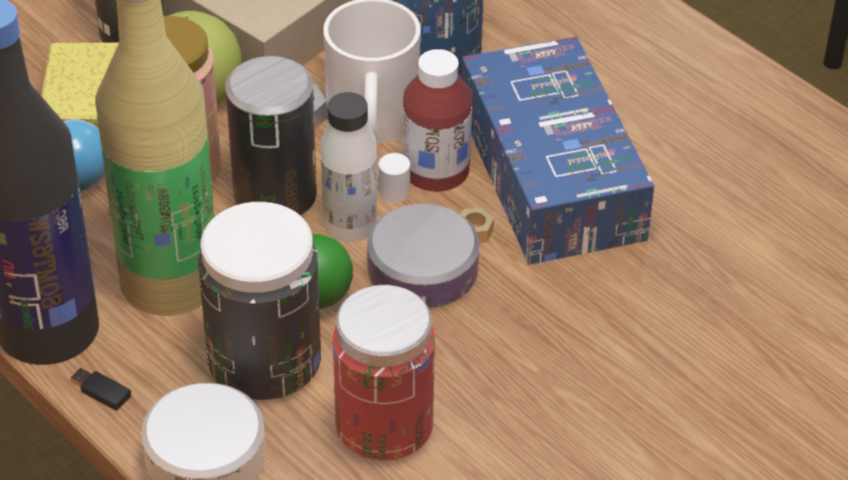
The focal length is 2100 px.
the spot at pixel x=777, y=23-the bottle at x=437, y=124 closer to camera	the bottle at x=437, y=124
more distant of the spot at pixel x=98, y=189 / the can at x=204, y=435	the spot at pixel x=98, y=189
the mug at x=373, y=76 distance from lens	165 centimeters
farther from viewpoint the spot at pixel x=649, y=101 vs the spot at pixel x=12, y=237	the spot at pixel x=649, y=101
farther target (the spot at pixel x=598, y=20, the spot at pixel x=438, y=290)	the spot at pixel x=598, y=20
